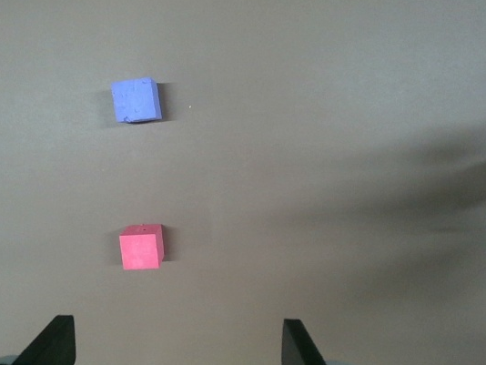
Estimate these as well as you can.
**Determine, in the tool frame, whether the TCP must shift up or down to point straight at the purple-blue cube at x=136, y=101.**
up

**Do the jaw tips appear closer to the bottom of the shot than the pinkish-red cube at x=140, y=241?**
yes

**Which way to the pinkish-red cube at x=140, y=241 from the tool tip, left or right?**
left

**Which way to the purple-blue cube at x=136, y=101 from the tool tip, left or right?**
left

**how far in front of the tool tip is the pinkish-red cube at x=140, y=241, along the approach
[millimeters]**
407

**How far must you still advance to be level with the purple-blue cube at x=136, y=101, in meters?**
0.381

